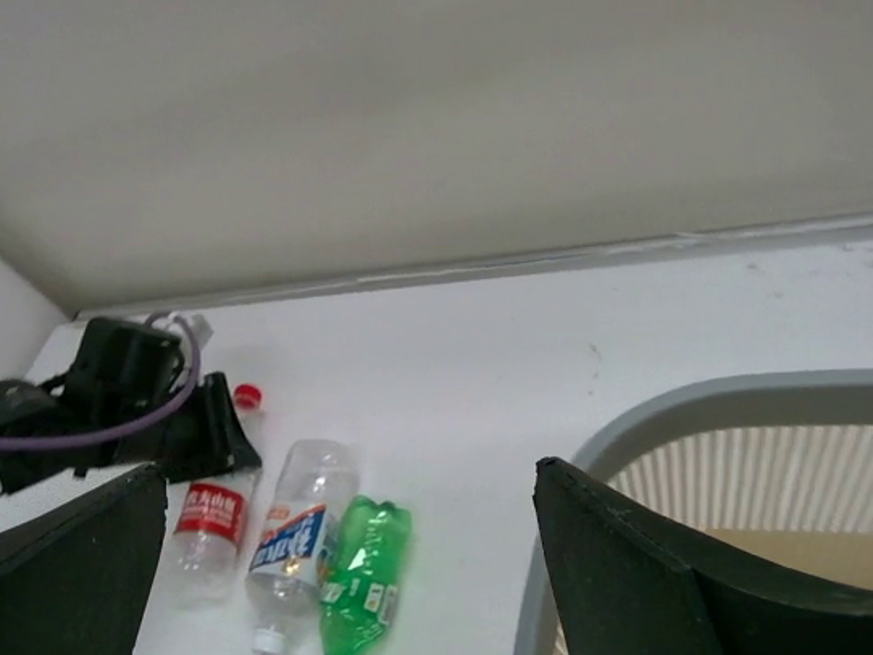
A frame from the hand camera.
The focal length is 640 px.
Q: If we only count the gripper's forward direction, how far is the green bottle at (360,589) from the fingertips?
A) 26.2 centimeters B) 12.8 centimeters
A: B
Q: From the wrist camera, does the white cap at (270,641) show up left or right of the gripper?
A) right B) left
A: B
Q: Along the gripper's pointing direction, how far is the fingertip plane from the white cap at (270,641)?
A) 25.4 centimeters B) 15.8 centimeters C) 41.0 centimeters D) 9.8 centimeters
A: D
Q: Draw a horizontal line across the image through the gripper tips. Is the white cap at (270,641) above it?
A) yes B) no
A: B
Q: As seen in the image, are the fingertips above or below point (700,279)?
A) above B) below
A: B
